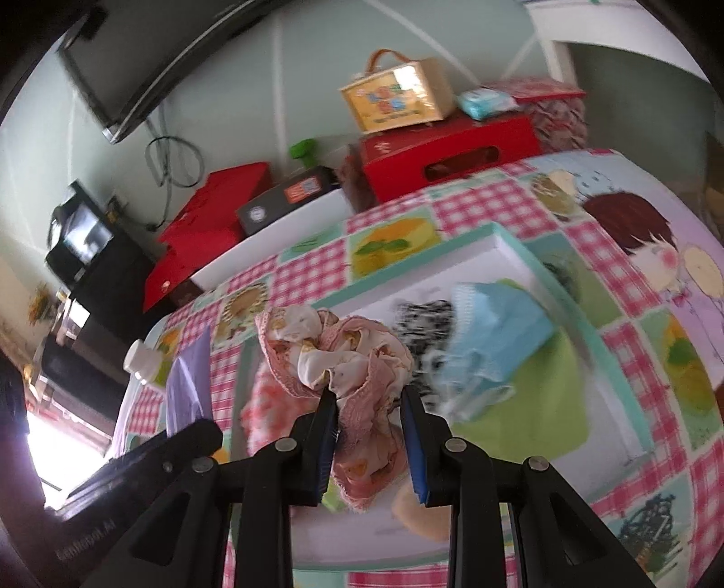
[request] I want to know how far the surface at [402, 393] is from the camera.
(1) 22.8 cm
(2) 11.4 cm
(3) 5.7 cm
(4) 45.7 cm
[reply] 2
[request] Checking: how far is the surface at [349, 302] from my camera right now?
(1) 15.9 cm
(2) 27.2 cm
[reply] 2
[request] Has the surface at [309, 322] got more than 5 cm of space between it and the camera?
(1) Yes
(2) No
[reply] 1
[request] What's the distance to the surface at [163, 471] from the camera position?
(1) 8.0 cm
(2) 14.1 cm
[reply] 1
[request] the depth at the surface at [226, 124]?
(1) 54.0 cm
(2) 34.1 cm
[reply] 1
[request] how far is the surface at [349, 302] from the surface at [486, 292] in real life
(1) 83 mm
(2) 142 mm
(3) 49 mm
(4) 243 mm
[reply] 2
